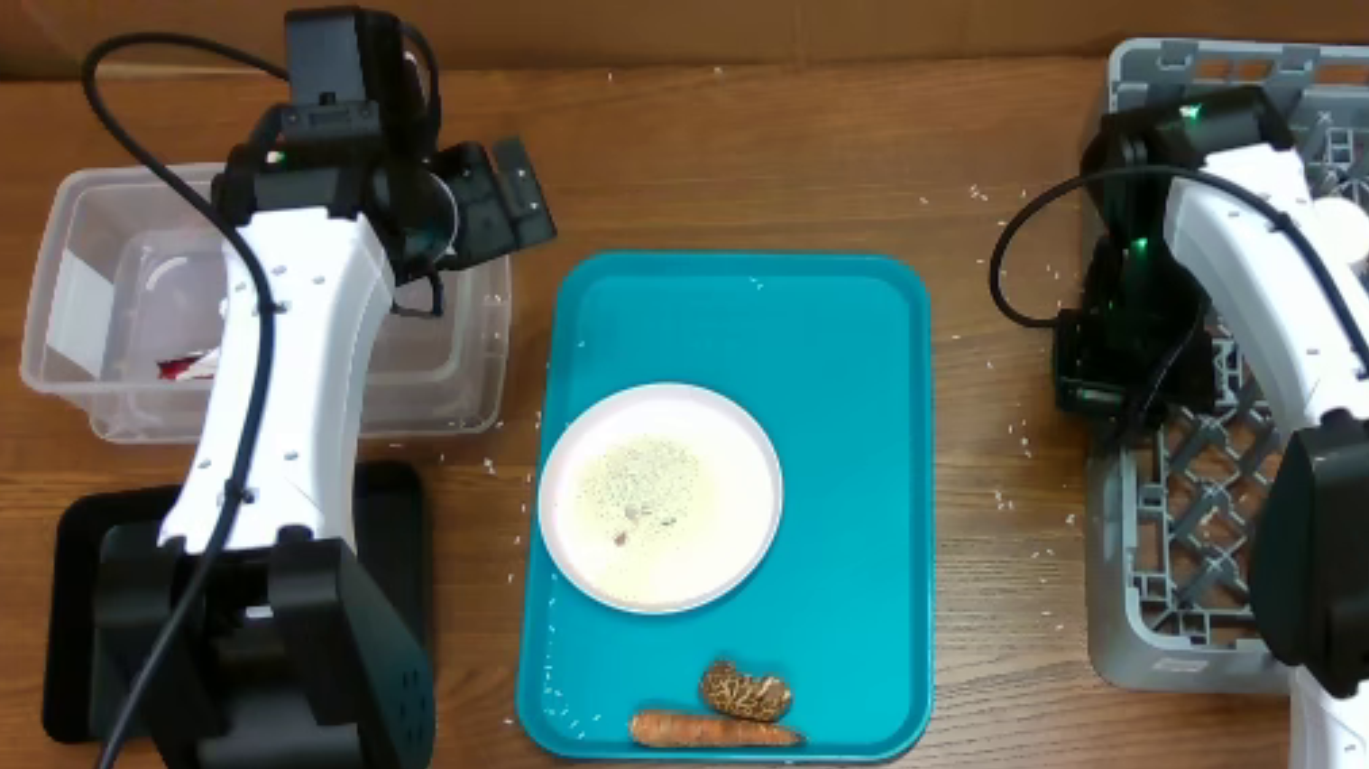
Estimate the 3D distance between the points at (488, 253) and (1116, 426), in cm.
41.0
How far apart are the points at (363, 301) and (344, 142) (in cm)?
8.3
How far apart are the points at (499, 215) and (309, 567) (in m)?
0.356
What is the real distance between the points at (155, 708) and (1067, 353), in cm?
54.9
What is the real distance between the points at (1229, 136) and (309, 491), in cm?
47.5
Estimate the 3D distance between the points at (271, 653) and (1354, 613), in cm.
46.4
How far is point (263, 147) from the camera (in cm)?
58.2
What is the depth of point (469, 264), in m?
0.762
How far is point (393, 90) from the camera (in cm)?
65.1
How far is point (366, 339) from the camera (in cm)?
56.4
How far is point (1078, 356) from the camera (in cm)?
79.1
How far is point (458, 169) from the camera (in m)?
0.748
